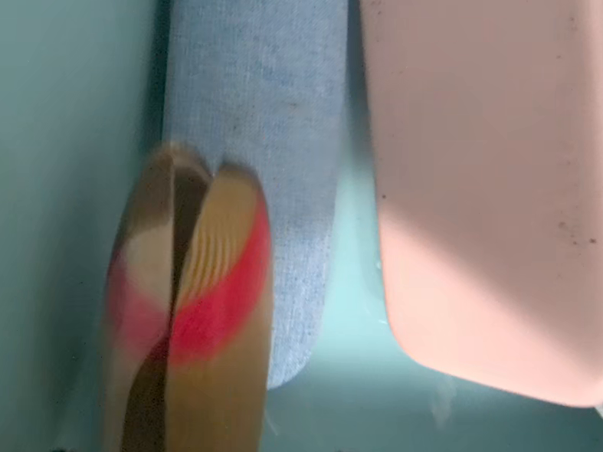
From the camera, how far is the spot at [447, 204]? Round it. roughly 16 centimetres
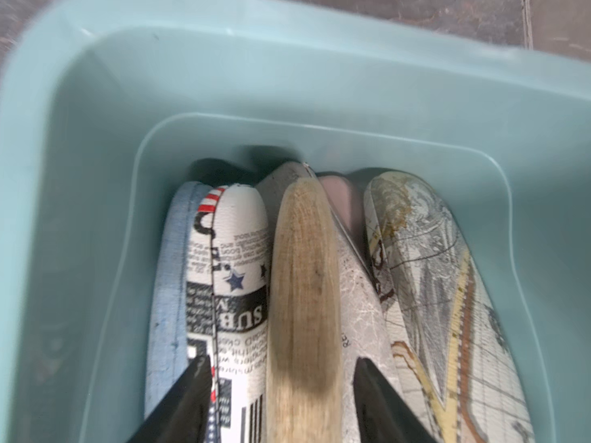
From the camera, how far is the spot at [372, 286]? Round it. roughly 16 centimetres
